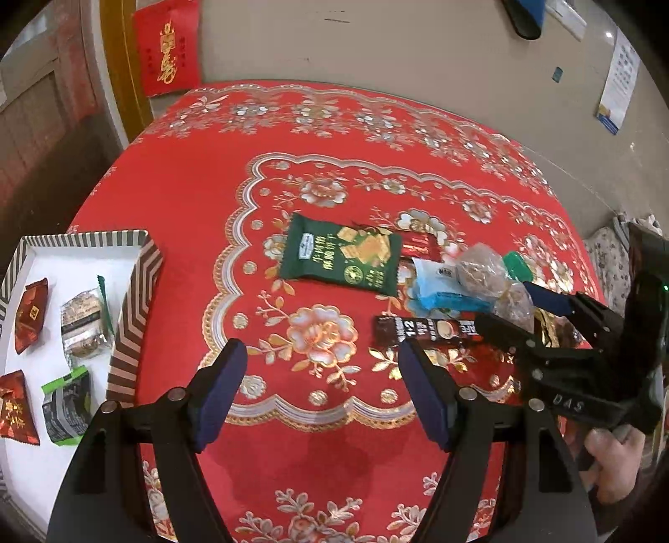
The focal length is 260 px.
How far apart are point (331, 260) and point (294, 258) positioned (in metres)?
0.03

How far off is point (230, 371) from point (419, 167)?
1.075 ft

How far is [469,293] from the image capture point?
6.46 inches

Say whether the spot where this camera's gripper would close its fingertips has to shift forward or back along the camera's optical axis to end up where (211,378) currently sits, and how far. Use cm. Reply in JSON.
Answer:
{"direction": "back", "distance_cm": 5.0}

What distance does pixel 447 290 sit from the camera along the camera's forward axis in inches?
7.27

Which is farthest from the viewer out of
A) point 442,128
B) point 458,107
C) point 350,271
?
point 458,107

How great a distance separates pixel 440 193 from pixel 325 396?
26.5 cm

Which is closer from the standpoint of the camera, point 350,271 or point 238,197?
point 350,271

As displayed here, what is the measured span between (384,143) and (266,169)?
0.18 m

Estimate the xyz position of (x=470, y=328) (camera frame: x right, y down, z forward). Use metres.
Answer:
(0.124, 0.045, 0.187)

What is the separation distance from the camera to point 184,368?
0.15 metres

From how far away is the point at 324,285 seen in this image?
7.91 inches

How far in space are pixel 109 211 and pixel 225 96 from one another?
0.31m

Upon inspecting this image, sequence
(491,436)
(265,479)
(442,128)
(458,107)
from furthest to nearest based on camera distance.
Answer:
(458,107) → (442,128) → (265,479) → (491,436)

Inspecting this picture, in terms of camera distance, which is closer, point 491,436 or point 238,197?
point 491,436

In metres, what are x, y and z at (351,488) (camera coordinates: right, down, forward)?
(0.019, 0.141, 0.126)

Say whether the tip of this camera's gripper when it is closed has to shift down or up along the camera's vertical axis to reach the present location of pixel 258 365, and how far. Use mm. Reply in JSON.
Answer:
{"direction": "down", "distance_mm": 27}

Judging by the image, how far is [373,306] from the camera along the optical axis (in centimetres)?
19.7

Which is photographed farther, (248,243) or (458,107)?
(458,107)

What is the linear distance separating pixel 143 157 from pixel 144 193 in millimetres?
89

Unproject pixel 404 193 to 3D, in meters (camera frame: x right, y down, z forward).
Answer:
(0.093, -0.092, 0.273)

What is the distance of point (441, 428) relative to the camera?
2.49 inches

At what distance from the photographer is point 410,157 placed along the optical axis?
319mm

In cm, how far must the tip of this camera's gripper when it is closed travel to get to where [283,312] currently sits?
6.2

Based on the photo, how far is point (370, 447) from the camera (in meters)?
0.14

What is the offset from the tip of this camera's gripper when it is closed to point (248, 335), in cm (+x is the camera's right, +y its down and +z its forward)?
(-5.2, 0.8, 4.3)

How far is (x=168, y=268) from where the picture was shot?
0.626 feet
